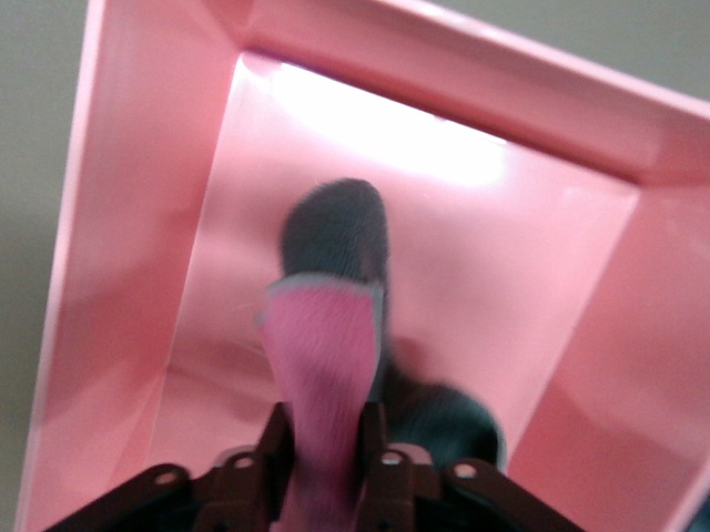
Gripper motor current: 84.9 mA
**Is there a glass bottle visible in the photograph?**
No, there is no glass bottle visible in the photograph.

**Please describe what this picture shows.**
A dark robotic gripper is positioned around a knitted, sock-like item in pink and dark grey inside a pink plastic container.

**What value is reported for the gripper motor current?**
The reported gripper motor current is 84.9 mA.

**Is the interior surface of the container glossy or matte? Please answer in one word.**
Glossy

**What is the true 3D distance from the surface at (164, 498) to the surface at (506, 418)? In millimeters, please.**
225

